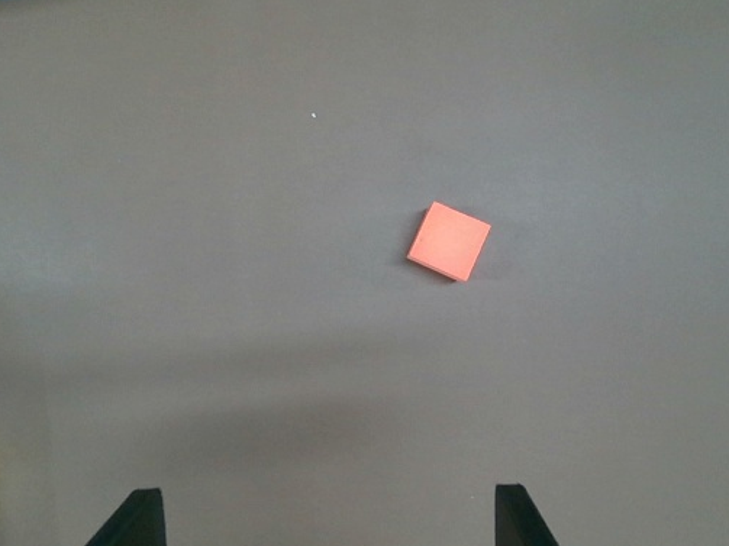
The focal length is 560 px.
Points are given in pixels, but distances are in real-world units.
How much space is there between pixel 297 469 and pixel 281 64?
445 millimetres

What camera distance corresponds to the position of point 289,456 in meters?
0.615

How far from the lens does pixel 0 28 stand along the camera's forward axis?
0.627m

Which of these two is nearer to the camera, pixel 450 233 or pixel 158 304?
pixel 450 233

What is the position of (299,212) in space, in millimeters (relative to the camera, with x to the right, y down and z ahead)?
(-71, -66, 615)

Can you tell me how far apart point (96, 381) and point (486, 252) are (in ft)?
1.492

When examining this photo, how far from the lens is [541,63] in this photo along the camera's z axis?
605mm

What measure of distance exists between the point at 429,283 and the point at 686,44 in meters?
0.373

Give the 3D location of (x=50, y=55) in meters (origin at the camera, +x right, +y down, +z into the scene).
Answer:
(-0.348, -0.240, 0.625)

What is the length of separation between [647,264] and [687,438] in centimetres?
19.5

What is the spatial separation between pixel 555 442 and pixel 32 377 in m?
0.587

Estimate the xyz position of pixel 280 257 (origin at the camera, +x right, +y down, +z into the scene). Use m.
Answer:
(-0.092, -0.017, 0.615)

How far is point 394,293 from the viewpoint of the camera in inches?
24.04

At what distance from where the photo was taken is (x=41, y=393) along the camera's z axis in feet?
2.047

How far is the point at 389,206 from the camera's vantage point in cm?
61.1

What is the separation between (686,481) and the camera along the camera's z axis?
598mm

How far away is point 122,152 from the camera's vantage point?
0.621 m

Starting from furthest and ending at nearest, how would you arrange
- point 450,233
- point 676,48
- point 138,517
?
point 676,48
point 450,233
point 138,517

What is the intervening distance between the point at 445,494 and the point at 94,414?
0.401 metres

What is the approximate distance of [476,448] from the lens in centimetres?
60.7

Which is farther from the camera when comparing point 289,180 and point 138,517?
point 289,180

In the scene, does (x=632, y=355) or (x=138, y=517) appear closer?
(x=138, y=517)

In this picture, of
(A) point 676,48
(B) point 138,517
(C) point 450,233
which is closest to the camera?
(B) point 138,517
